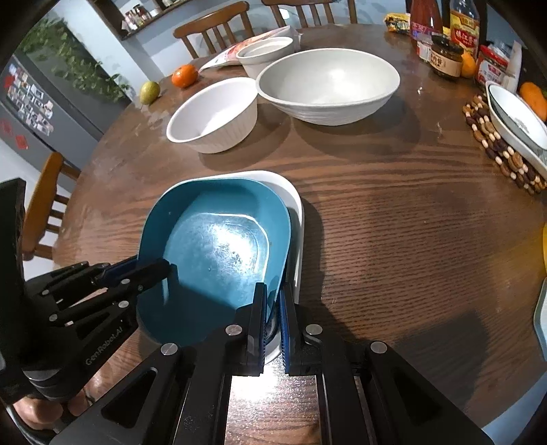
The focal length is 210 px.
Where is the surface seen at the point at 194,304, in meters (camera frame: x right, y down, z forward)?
(-0.060, 0.054, 0.149)

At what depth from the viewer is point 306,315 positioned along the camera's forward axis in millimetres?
90

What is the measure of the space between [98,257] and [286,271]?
0.296 metres

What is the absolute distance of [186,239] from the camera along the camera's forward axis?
0.170 m

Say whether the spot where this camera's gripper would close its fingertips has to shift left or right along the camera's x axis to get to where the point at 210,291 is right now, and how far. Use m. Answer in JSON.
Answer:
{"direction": "left", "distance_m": 0.048}

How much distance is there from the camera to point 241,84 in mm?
206

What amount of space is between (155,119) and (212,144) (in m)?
0.276

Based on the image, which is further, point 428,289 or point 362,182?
point 362,182

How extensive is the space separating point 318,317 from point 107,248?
291 mm

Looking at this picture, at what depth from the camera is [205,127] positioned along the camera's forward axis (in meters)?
0.246

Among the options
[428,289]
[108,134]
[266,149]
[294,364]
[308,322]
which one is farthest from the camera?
[108,134]

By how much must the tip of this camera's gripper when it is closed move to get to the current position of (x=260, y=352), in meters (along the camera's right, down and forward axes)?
(-0.005, 0.007, -0.060)

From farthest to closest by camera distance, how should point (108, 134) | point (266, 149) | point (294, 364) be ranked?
point (108, 134) > point (266, 149) > point (294, 364)

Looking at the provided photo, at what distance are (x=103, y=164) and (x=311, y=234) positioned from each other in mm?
516

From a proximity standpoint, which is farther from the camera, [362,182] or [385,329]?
[362,182]

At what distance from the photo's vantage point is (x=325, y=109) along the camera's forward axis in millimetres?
133

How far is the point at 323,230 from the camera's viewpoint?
157 millimetres

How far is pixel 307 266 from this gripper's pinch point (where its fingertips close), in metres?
0.035

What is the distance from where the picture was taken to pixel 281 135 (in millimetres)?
209

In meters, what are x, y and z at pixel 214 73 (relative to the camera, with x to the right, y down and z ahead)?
(-0.127, -0.354, 0.352)

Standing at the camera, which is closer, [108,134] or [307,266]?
[307,266]

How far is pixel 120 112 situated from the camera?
0.997 metres

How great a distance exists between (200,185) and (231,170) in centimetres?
5.7

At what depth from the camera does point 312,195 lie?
17.1 cm

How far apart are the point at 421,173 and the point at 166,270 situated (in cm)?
23.8

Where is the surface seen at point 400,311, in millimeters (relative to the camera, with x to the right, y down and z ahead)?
(89, 53, 119)

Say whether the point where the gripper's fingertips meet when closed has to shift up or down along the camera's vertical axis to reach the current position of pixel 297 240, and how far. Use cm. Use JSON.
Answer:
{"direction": "up", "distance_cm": 3.2}
